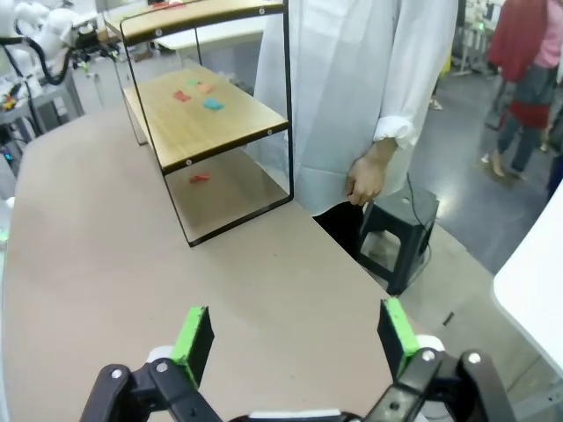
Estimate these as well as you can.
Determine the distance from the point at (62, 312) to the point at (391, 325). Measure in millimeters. 517mm
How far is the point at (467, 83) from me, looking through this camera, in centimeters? 339.4cm
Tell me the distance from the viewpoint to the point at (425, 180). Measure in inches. 78.7in
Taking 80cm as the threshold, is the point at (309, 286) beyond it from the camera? no
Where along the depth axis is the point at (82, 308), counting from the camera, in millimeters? 426mm
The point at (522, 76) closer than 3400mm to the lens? yes
